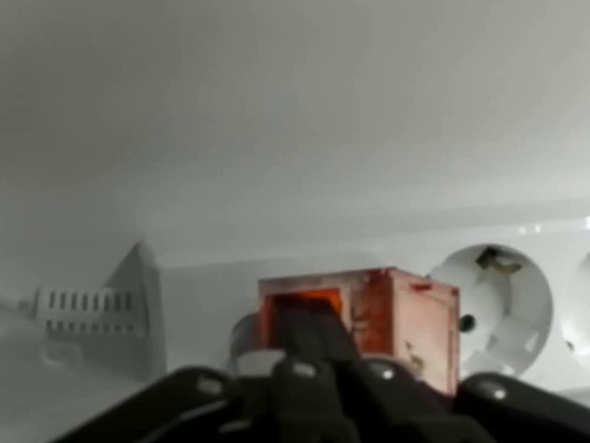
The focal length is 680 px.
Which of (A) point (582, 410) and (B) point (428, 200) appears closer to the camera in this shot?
(A) point (582, 410)

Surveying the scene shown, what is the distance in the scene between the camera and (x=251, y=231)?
20.2 centimetres

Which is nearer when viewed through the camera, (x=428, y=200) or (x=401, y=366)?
(x=401, y=366)

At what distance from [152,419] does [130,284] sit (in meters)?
0.093

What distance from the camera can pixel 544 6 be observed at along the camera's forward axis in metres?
0.220

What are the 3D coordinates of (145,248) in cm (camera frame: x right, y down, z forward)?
(-4.3, 0.8, 19.1)

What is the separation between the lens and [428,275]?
0.629 ft

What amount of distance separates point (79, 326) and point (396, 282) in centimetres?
8.7

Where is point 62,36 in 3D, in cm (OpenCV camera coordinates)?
(-6.3, -5.0, 18.0)

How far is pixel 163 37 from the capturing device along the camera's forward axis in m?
0.188

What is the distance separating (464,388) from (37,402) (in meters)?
0.125

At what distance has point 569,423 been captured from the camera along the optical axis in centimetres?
11.8

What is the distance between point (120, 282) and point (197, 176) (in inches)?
1.50

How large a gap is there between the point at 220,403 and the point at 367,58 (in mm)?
125

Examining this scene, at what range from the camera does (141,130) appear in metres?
0.190

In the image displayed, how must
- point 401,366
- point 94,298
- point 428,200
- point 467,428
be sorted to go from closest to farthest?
point 467,428 < point 401,366 < point 94,298 < point 428,200

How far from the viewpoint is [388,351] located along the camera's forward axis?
17.2 cm

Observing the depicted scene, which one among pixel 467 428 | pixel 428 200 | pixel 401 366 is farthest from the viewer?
pixel 428 200

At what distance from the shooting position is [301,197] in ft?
0.674

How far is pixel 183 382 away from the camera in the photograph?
4.60 inches

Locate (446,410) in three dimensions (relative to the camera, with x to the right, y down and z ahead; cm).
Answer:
(2.6, 3.3, 12.3)

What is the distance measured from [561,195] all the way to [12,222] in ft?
0.551

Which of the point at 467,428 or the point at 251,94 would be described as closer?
the point at 467,428
